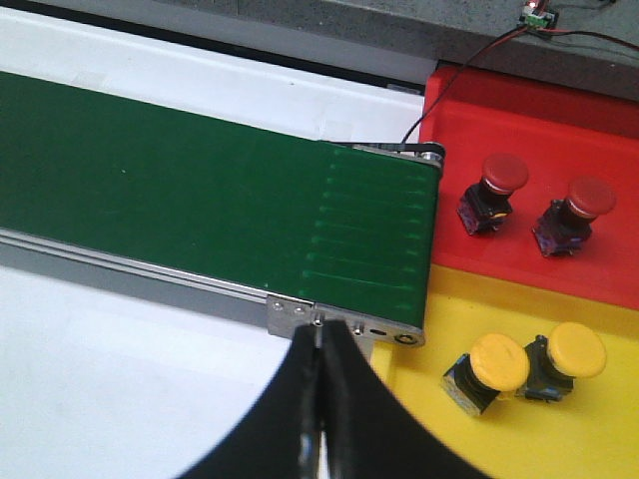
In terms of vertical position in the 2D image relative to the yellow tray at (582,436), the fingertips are further up.
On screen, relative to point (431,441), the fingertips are higher.
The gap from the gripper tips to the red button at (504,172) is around 337 millimetres.
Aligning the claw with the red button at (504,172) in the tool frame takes 150 millimetres to the right and 29 millimetres down.
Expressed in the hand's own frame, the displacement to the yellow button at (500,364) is 114 millimetres to the right, 123 millimetres down and 170 millimetres forward.
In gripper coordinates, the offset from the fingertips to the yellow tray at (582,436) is 194 millimetres to the right, 204 millimetres down and 195 millimetres forward.
